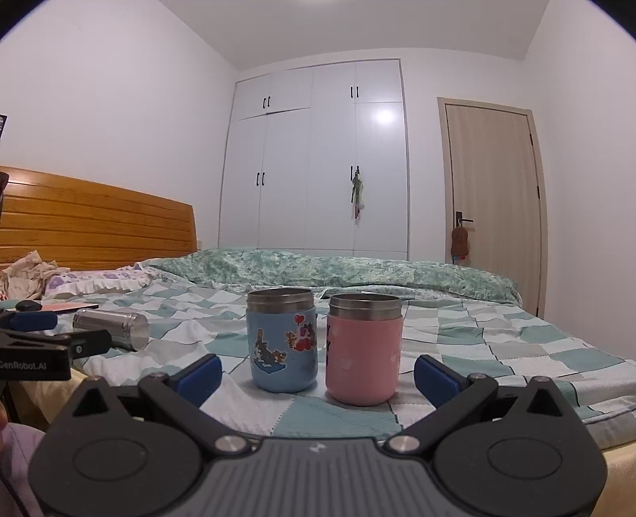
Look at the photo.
Of the spot at (248, 116) and the spot at (458, 281), the one sitting further away is the spot at (248, 116).
Between the spot at (241, 203) and the spot at (149, 341), the lens is nearest to the spot at (149, 341).
The image puts the spot at (447, 213) at a depth of 6.9 feet.
The spot at (355, 249) appears at a camera distance of 7.6 feet.
